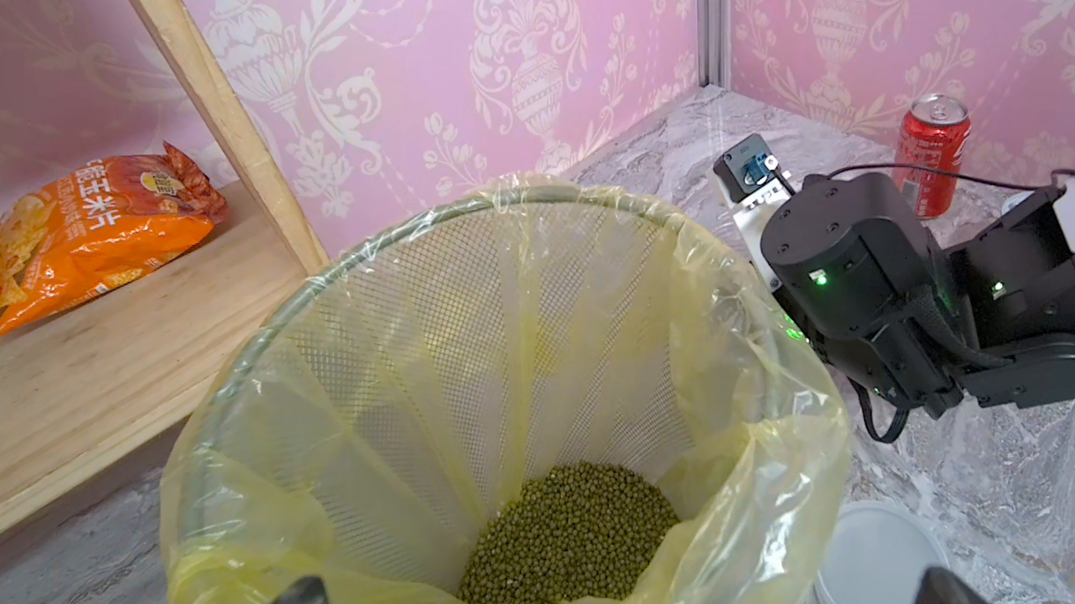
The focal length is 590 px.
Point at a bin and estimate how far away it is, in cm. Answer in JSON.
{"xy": [481, 313], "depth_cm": 35.4}
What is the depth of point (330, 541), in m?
0.27
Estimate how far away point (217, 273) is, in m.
0.40
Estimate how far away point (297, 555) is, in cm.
23.4
